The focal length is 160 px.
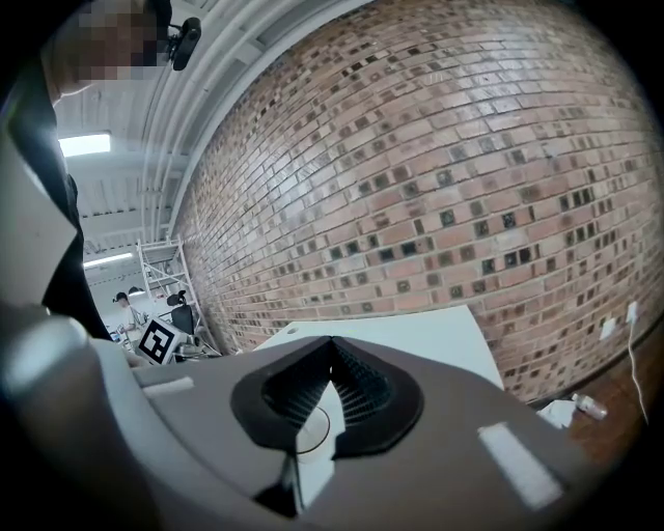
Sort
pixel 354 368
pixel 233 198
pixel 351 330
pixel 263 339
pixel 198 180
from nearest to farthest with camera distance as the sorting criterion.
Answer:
pixel 354 368
pixel 351 330
pixel 233 198
pixel 263 339
pixel 198 180

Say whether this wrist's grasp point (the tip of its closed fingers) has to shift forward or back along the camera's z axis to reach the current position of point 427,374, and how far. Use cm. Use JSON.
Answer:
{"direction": "back", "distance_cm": 5.1}

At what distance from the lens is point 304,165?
0.60 metres

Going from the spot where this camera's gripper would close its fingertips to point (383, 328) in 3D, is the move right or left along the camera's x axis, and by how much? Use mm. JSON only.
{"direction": "right", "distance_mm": 181}

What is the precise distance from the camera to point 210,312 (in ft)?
5.24

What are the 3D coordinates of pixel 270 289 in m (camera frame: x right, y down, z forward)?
(-0.364, 0.167, 0.868)

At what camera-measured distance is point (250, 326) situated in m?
1.10

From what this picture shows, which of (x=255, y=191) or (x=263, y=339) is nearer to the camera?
(x=255, y=191)

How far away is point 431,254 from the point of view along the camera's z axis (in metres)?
0.46

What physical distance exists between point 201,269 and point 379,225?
1.86m

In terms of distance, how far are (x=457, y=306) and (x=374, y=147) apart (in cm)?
60.7

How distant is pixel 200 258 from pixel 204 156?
1.04m

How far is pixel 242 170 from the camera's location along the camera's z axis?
2.640 ft

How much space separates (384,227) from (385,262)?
0.400 feet

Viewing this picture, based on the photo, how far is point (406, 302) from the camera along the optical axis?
0.52 meters

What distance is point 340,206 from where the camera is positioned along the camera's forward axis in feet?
1.86

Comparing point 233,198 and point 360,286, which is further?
point 233,198

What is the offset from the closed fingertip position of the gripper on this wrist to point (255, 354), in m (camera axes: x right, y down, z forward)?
(-0.037, 0.000, -0.030)

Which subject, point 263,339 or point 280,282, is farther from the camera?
point 263,339

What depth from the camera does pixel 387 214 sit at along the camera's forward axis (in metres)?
0.50

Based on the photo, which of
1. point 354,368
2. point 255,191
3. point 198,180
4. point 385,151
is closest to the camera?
point 354,368

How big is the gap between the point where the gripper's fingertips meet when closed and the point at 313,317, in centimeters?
68.5

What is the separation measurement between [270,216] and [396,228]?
0.60m

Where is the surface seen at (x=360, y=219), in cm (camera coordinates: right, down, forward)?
(9.8, -14.9, 54.3)

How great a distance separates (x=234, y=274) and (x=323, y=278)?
77.4 cm

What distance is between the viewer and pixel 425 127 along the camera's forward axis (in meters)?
0.37

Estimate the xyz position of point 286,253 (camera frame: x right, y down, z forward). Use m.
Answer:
(-0.224, -0.037, 0.744)
